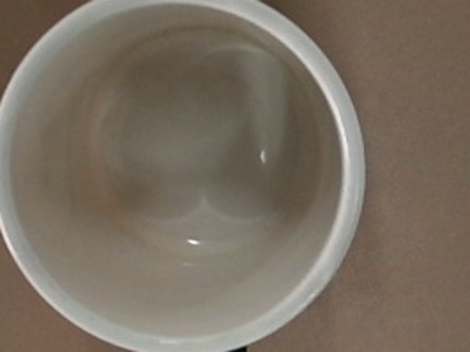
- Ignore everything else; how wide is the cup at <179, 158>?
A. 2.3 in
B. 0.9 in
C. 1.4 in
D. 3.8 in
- D
